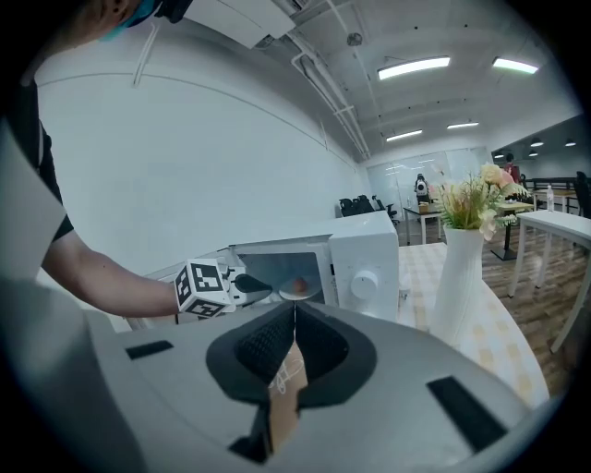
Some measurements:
[request] ok so the spot at [316, 212] and the spot at [229, 115], which one is further away from the camera in this shot
[reply] the spot at [316, 212]
[request] ok so the spot at [296, 210] and the spot at [314, 209], which one is further away from the camera in this shot
[reply] the spot at [314, 209]
[request] ok so the spot at [400, 264] and the spot at [190, 299], which one is further away from the camera in this shot
[reply] the spot at [400, 264]
